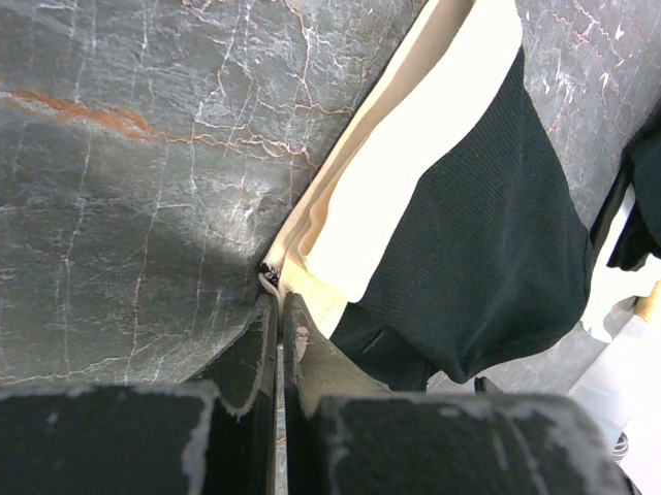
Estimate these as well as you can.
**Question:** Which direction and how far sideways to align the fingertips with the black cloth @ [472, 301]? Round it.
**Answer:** Best guess: 9 centimeters to the right.

